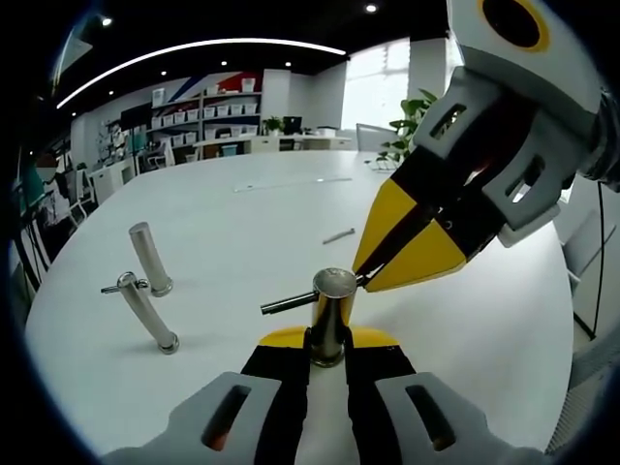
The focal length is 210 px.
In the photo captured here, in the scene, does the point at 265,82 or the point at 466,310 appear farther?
the point at 265,82

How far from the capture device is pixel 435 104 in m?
0.076

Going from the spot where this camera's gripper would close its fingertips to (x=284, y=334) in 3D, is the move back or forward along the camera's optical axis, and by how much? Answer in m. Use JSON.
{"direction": "back", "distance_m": 0.026}

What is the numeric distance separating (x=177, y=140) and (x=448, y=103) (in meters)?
5.430

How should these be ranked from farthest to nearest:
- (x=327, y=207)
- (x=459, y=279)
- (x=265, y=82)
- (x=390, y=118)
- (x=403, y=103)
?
(x=265, y=82), (x=390, y=118), (x=403, y=103), (x=327, y=207), (x=459, y=279)

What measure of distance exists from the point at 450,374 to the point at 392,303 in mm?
79

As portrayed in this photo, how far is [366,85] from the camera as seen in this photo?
302.8 cm

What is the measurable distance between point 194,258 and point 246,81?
5353 mm

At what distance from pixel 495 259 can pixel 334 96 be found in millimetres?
4945

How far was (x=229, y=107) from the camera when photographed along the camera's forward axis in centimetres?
373.9

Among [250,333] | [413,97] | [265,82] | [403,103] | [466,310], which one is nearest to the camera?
[250,333]

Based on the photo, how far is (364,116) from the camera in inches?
130.56

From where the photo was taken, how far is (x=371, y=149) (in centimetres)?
126.9

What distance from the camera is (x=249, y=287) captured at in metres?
0.165

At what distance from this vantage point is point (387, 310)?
15.3cm

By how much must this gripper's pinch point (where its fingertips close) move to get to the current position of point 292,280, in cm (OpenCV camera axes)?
(-3.1, -2.0, 6.3)

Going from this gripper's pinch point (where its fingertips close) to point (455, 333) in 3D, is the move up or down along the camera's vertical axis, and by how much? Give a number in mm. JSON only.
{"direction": "down", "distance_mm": 20}

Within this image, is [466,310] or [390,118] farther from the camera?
[390,118]

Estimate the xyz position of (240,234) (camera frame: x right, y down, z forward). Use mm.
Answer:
(-101, -3, 239)

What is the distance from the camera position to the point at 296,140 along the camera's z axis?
373.5 cm

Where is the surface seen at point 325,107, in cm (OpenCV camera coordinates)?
(5.8, -319.7, 433.1)

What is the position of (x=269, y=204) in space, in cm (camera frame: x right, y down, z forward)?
(-8.7, -5.3, 32.7)

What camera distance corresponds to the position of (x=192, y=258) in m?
0.190

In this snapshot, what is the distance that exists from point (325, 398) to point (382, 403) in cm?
6.4

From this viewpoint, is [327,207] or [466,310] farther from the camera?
[327,207]

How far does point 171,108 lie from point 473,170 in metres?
5.727

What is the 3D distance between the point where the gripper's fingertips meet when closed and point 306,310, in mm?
37
